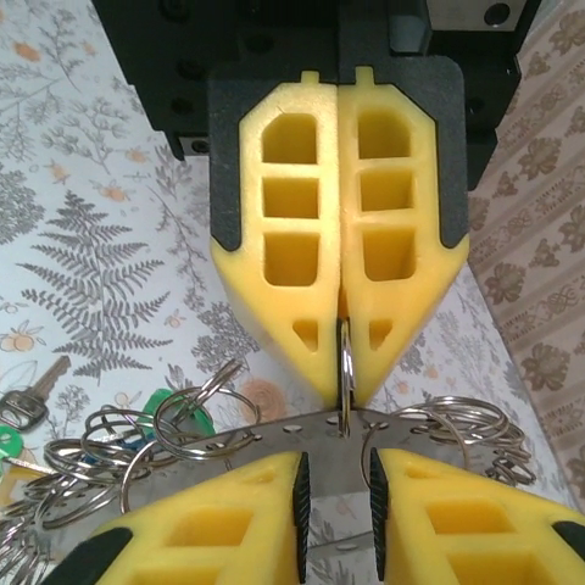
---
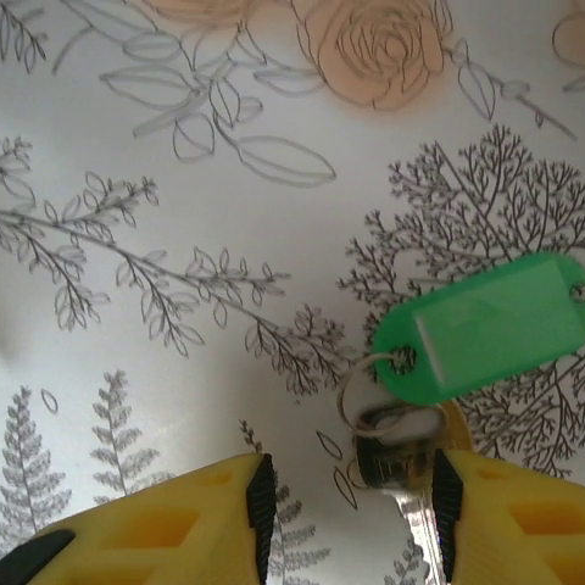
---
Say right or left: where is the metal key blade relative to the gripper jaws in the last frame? right
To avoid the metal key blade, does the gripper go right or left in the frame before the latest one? right
